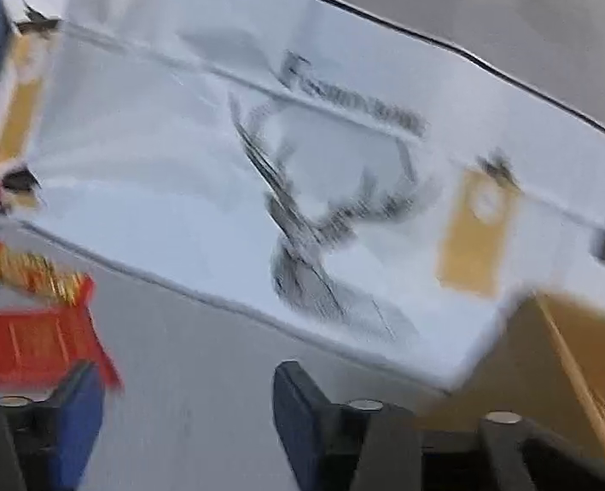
The point at (x=365, y=160) or the point at (x=101, y=320), farther from camera? Reply in plain English. Answer: The point at (x=365, y=160), by depth.
If you measured from the camera, would the point at (x=19, y=170) or the point at (x=450, y=198) be closer? Reply in plain English. Answer: It's the point at (x=19, y=170).
Depth of the point at (x=223, y=172) from the viewer? Reply in plain English. Answer: I'd say 0.509 m.
In this picture, how far from the camera is the point at (x=306, y=255)? Reply in plain English. Answer: It's about 0.519 m away.
distance camera the point at (x=346, y=94)
Reply in plain English. Answer: Its depth is about 0.527 m.
For the log: distance between the point at (x=19, y=170) and the point at (x=306, y=255)? Reply in plain English. Answer: It's about 0.238 m.
